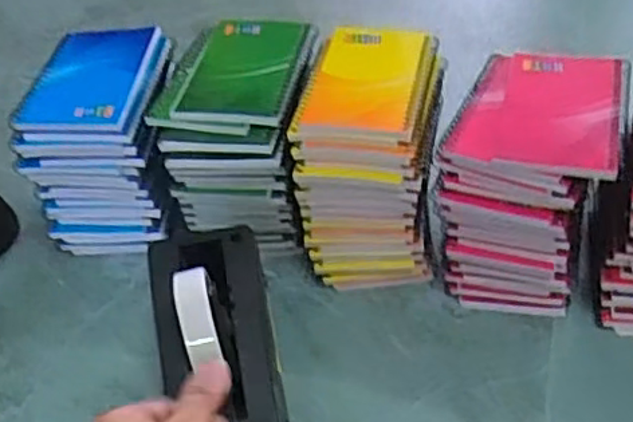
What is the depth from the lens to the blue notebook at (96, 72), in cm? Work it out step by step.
Edge pixels: (12, 129), (160, 29)
Real size across the view ~ 14.4 cm
Apparent size = sqrt((160 - 12)**2 + (129 - 29)**2) = 179 px
Focal length ~ 750 px
Distance from the camera = focal length * real size / apparent size = 750 * 14.4 / 179 = 60.3 cm
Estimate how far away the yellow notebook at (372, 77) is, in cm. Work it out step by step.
Edge pixels: (290, 139), (436, 39)
Real size across the view ~ 13.5 cm
Apparent size = sqrt((436 - 290)**2 + (139 - 39)**2) = 177 px
Distance from the camera = focal length * real size / apparent size = 750 * 13.5 / 177 = 57.2 cm
